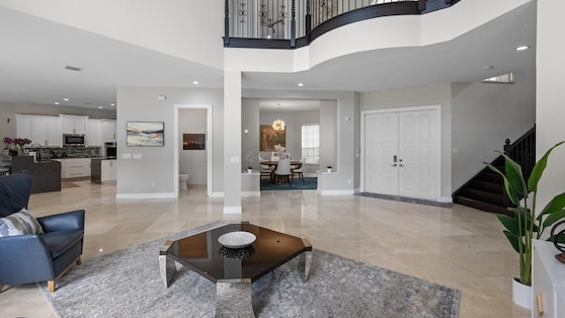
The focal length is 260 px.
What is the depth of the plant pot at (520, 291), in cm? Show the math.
Endpoints: (518, 277), (518, 306)
Actual size ≈ 25.0 cm
Size in the image = 306 - 277 = 29 px
Depth = focal length * actual size / size in the image = 260 * 25.0 / 29 = 224.1 cm
